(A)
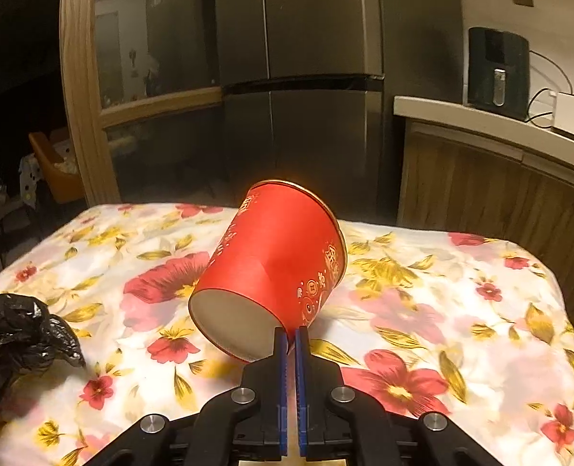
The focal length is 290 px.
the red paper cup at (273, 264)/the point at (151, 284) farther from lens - the point at (151, 284)
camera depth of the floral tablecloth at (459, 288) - 260 mm
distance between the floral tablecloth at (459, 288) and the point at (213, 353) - 241 mm
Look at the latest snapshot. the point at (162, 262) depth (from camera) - 293 mm
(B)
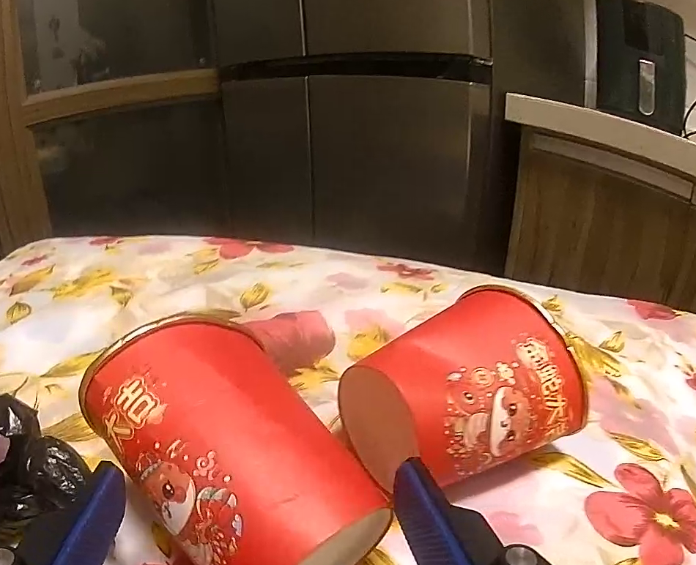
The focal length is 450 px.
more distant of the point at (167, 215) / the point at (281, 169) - the point at (167, 215)
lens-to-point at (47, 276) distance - 321 mm
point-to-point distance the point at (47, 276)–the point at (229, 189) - 929 mm
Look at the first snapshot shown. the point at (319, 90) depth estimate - 720 mm
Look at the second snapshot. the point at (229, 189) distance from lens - 1213 mm
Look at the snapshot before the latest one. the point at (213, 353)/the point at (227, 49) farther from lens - the point at (227, 49)
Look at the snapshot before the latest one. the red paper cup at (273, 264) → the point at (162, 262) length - 207 mm
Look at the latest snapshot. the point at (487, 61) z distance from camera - 656 mm
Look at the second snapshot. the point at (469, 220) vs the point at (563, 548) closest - the point at (563, 548)
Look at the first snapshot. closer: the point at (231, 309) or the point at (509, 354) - the point at (231, 309)
